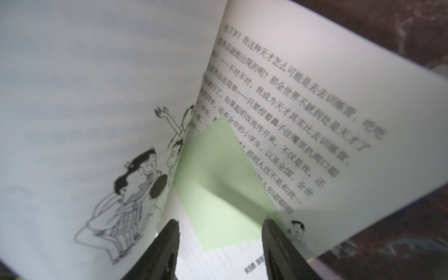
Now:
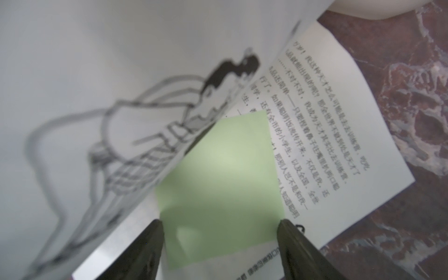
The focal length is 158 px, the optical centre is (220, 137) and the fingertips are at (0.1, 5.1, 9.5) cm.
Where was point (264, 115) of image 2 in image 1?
[224, 119]
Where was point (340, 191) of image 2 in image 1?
[342, 176]
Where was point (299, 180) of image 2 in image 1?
[280, 172]
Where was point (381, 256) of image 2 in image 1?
out of view
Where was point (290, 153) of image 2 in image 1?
[260, 146]
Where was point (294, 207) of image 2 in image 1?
[284, 202]
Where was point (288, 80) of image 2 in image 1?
[233, 76]
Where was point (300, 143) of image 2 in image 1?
[267, 132]
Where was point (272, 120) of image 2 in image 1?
[232, 121]
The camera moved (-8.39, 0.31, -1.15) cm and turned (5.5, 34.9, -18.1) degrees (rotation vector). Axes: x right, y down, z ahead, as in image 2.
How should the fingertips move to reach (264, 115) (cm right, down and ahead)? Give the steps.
Match in image 1: (224, 119)
Lens distortion: small
Without the rotation = (224, 119) rotated by (-5.5, -34.9, 18.1) degrees = (122, 118)
Disparity in x = 122 - 264 = -142 px
Pixels from centre = 122 - 220 = -98 px
Depth = (focal length * move right - pixels from centre * move ahead) / disparity = (158 * (-8.39) - (-98) * (-1.15)) / (-142) = (-1325.62 - 112.7) / (-142) = -1438.32 / (-142) = 10.1 cm
Right of the camera = (x - centre x) * depth / focal length = (264 - 220) * 10.1 / 158 = 2.8 cm
Down from the camera = (y - centre y) * depth / focal length = (115 - 137) * 10.1 / 158 = -1.4 cm
Offset = (right, down, depth) - fingertips = (2.8, -1.4, 10.1) - (0.1, 5.1, 9.5) = (2.7, -6.5, 0.6) cm
Between the fingers? no
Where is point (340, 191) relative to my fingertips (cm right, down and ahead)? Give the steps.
Match in image 1: (342, 176)
Lens distortion: small
Without the rotation = (342, 176) rotated by (-5.5, -34.9, 18.1) degrees = (214, 200)
Disparity in x = 214 - 340 = -126 px
Pixels from centre = 214 - 220 = -6 px
Depth = (focal length * move right - pixels from centre * move ahead) / disparity = (158 * (-8.39) - (-6) * (-1.15)) / (-126) = (-1325.62 - 6.9) / (-126) = -1332.52 / (-126) = 10.6 cm
Right of the camera ~ 8.1 cm
Down from the camera ~ 3.4 cm
Offset = (right, down, depth) - fingertips = (8.1, 3.4, 10.6) - (0.1, 5.1, 9.5) = (8.0, -1.7, 1.1) cm
Between the fingers? no
